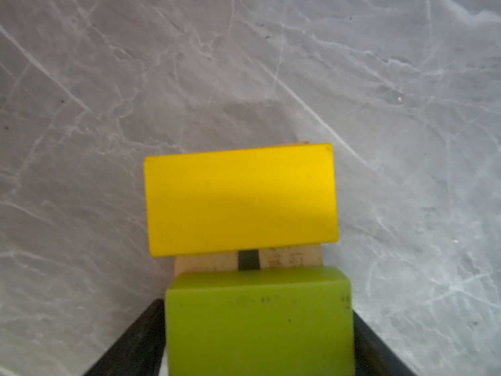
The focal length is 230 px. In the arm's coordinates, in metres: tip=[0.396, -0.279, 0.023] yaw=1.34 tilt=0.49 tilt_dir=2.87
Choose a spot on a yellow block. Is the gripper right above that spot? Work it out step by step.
Yellow block: pixel (240, 198)
Spot straight below the gripper: (248, 314)
Error right in the picture ≈ -0.003 m
Error up in the picture ≈ 0.046 m
Picture right, in the arm's axes = (cos(yaw), sin(yaw)) = (cos(1.34), sin(1.34)) = (0.229, 0.973)
Picture up, in the arm's axes = (-sin(yaw), cos(yaw)) = (-0.973, 0.229)
Move = error right * picture right + error up * picture up = -0.003 * (0.229, 0.973) + 0.046 * (-0.973, 0.229) = (-0.045, 0.008) m
Target = tip + move = (0.396, -0.279) + (-0.045, 0.008) = (0.351, -0.271) m
Length of the move = sqrt((-0.045)^2 + 0.008^2) = 0.046 m
Lined up (within 0.02 m)? 0.046 >= 0.02, so no
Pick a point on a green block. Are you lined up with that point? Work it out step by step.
Green block: pixel (260, 338)
Spot straight below the gripper: (248, 314)
Error right in the picture ≈ 0.003 m
Error up in the picture ≈ 0.005 m (measured in the arm's xy plane; from this camera angle, the point appears below the landing spot)
Picture right, in the arm's axes = (cos(yaw), sin(yaw)) = (cos(1.34), sin(1.34)) = (0.229, 0.973)
Picture up, in the arm's axes = (-sin(yaw), cos(yaw)) = (-0.973, 0.229)
Move = error right * picture right + error up * picture up = 0.003 * (0.229, 0.973) + 0.005 * (-0.973, 0.229) = (-0.004, 0.004) m
Target = tip + move = (0.396, -0.279) + (-0.004, 0.004) = (0.392, -0.275) m
Length of the move = sqrt((-0.004)^2 + 0.004^2) = 0.006 m
Lined up (within 0.02 m)? 0.006 < 0.02, so yes
